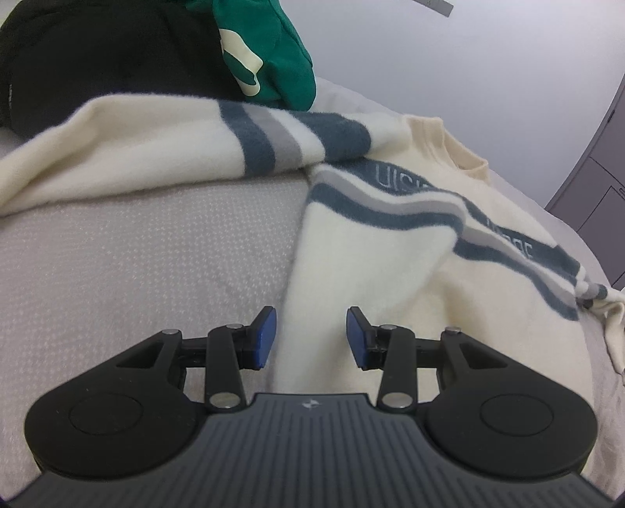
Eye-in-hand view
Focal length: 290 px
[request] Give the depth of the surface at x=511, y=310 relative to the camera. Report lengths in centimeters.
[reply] Its depth is about 25.9 centimeters.
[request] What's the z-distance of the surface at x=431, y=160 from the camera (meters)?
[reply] Maybe 0.468 meters.
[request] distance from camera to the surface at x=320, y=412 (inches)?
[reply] Close to 2.3 inches.
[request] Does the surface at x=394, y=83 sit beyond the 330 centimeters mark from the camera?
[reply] no
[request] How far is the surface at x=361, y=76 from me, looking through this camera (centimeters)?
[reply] Maybe 137.1 centimeters.
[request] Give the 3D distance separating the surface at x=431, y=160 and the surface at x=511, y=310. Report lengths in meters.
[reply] About 0.308 meters.
